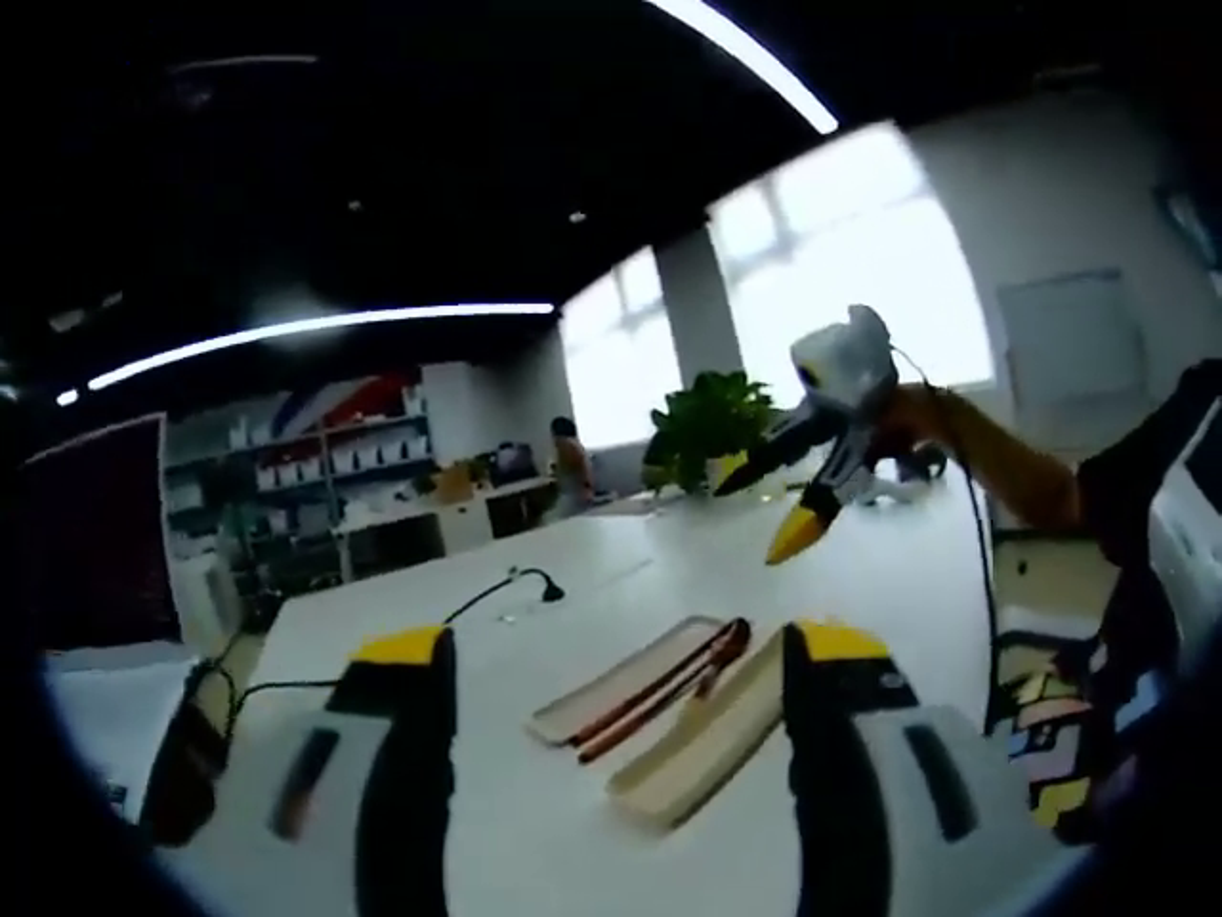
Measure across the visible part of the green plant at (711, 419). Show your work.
Physical span ≈ 41.2 cm
Endpoints: (655, 465), (758, 382)
Span in pixels = sqrt((758 - 655)^2 + (465 - 382)^2) = 132 px
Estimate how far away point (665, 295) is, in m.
3.227
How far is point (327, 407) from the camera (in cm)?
395.7
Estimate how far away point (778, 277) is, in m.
2.453
